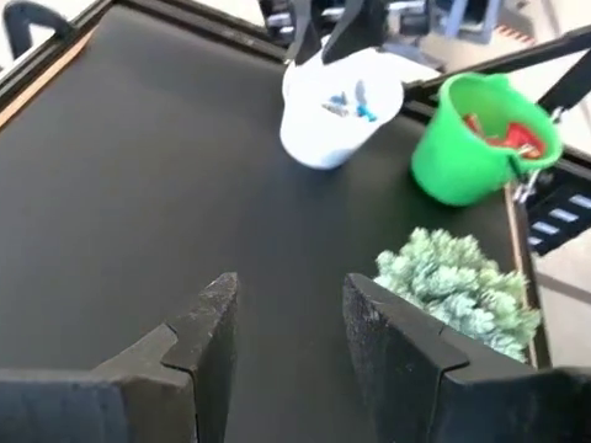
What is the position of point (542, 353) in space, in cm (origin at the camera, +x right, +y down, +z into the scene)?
(30.2, 16.3, 51.3)

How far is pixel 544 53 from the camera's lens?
0.623 meters

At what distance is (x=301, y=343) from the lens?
420mm

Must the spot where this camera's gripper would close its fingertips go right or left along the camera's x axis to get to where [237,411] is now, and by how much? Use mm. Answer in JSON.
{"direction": "left", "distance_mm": 55}

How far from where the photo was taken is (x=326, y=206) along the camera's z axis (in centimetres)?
54.3

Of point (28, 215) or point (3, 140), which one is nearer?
point (28, 215)

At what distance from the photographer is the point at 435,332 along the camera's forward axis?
7.5cm

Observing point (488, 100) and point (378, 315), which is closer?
point (378, 315)

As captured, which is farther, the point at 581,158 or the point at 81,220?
the point at 581,158

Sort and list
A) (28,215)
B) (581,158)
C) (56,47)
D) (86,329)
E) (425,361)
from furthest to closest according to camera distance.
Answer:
(581,158) → (56,47) → (28,215) → (86,329) → (425,361)

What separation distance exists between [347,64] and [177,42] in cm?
29.2

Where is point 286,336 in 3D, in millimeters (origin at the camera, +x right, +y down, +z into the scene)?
(-11, 121, 420)

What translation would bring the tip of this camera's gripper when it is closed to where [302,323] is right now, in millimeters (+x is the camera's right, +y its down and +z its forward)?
(6, 90, 325)

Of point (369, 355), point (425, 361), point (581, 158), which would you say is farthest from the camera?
point (581, 158)

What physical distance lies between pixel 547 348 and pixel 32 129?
2.290 ft

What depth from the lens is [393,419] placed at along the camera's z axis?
3.13 inches

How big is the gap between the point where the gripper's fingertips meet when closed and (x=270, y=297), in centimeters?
33.8

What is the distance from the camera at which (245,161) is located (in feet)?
1.782

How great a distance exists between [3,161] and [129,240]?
0.179m

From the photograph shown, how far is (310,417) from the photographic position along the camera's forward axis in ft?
1.251

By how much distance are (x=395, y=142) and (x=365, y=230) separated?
8.08 inches

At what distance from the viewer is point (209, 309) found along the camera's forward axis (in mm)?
78

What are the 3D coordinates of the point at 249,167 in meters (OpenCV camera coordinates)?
(-0.064, -0.072, 0.538)

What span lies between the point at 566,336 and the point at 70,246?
1867 mm

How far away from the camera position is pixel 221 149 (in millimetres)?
541

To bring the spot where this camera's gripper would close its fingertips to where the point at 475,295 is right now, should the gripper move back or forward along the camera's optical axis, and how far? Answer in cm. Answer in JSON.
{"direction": "forward", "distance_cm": 26.8}

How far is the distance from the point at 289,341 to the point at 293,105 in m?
0.287
